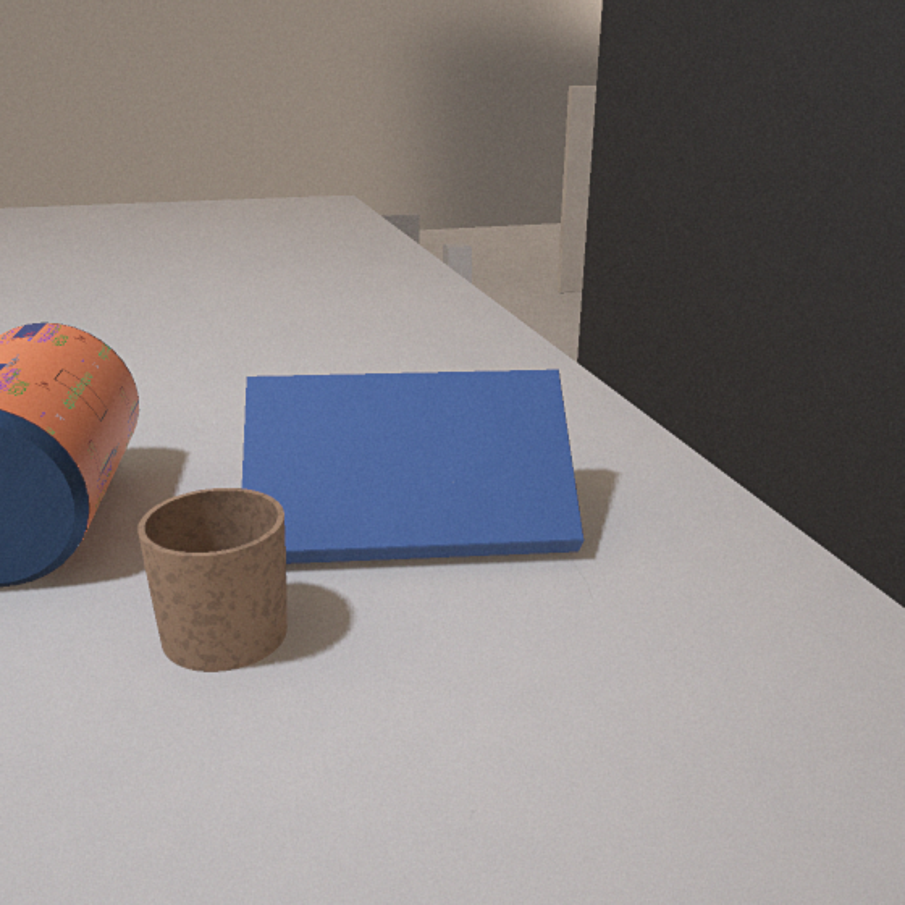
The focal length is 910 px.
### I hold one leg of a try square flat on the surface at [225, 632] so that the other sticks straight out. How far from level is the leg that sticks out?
~3 deg.

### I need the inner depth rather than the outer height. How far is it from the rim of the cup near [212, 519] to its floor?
~42 millimeters.

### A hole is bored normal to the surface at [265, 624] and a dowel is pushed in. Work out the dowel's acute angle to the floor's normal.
~87 deg.

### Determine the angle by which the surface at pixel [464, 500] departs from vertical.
~52 deg.

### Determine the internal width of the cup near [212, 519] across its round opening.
~43 millimeters.

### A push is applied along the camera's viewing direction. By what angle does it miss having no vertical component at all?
~24 deg.

